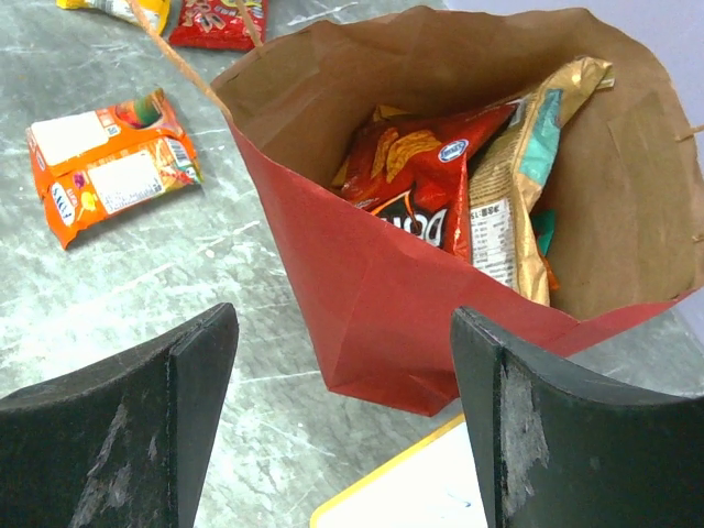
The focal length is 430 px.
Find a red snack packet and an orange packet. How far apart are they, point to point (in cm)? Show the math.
Red snack packet: at (211, 24), depth ≈ 51.5 cm
Orange packet: at (106, 160), depth ≈ 44.0 cm
Difference in the image plane ≈ 19.8 cm
Depth difference = 51.5 − 44.0 = 7.5 cm
Total distance = √(difference in the image plane² + depth difference²) = √(19.8² + 7.5²) = 21.2 cm
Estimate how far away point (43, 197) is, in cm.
44.4
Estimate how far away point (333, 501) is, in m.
0.372
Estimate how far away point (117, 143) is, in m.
0.447
